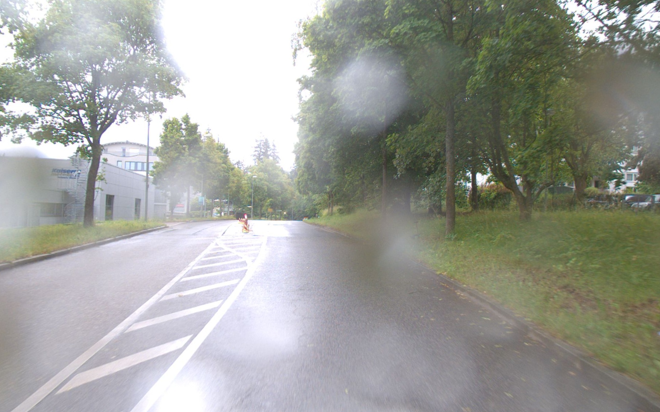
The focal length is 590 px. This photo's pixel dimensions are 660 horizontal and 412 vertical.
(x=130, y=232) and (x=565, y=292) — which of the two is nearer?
(x=565, y=292)

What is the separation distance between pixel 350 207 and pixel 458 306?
1577 inches

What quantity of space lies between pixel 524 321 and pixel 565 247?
461 centimetres

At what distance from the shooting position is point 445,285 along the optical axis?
1060cm

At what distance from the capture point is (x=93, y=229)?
23019mm

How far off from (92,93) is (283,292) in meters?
18.1

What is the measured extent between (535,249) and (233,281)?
646 centimetres

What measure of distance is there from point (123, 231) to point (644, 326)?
20854 mm

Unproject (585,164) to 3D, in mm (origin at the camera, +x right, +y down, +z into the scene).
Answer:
(14685, -2262, 33894)

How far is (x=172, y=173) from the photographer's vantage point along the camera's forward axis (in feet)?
161

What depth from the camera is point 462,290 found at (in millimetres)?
10070

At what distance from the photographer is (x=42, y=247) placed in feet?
50.3

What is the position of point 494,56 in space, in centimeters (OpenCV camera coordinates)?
(353, -306, 1265)

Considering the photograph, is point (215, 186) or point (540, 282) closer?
point (540, 282)

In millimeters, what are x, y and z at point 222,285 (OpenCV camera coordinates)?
(-1858, 1306, 10219)

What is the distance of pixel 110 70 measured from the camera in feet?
77.0

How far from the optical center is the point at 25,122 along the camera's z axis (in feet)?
70.8

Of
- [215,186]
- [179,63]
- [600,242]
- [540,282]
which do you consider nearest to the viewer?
[540,282]

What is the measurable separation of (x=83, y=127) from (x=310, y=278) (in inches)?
621

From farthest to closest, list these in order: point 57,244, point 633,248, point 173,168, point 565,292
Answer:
point 173,168, point 57,244, point 633,248, point 565,292

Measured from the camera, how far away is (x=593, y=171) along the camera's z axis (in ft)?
114

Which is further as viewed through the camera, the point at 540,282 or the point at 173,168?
the point at 173,168

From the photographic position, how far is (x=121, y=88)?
26.9 meters
